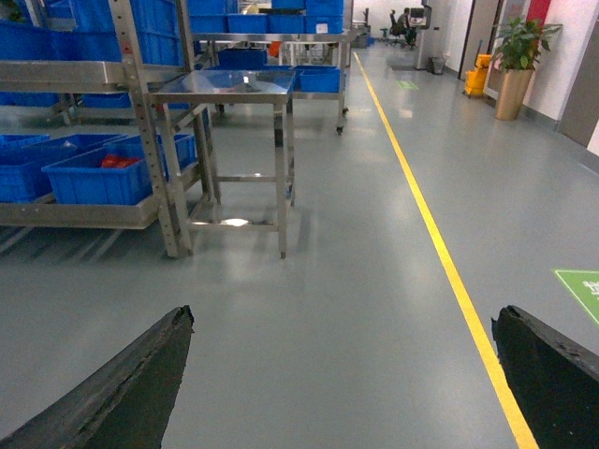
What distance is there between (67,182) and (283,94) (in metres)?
0.952

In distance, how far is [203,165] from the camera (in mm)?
2236

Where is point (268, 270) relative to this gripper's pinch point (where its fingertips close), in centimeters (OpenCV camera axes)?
(-18.3, 15.8, 167.8)

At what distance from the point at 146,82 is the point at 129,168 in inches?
13.63

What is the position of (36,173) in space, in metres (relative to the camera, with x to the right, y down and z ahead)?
(-1.177, -0.260, 1.649)

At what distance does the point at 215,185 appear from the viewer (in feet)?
7.585

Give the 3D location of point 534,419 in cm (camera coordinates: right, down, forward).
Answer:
(5.2, 4.3, 8.6)

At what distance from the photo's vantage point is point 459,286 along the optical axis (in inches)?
65.98

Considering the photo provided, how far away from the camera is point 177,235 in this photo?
182.6cm

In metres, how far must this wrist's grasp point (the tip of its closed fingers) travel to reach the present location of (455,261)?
1.897

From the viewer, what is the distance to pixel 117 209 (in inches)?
61.08

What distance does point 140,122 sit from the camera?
1469 mm

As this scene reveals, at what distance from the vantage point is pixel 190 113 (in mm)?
1806

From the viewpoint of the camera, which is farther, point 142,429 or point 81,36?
point 81,36

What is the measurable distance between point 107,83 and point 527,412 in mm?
1523

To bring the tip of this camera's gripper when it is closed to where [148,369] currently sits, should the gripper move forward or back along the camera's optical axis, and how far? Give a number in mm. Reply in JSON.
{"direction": "back", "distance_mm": 26}

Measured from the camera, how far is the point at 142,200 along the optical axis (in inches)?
63.36

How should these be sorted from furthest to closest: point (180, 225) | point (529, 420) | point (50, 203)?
point (180, 225)
point (50, 203)
point (529, 420)

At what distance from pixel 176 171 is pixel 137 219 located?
26.3cm

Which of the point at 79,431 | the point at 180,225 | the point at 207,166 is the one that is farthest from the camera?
the point at 207,166

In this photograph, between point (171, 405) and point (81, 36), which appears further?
point (81, 36)

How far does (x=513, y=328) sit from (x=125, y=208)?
1.660 meters

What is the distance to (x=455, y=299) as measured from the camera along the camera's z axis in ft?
5.246

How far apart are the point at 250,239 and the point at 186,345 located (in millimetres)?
1938

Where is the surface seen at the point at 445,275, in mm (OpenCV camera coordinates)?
(653, 200, 1745)

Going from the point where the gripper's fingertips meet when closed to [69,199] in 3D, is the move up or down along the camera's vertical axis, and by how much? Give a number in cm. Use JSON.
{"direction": "up", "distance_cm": 16.1}

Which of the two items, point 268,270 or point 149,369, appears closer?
point 149,369
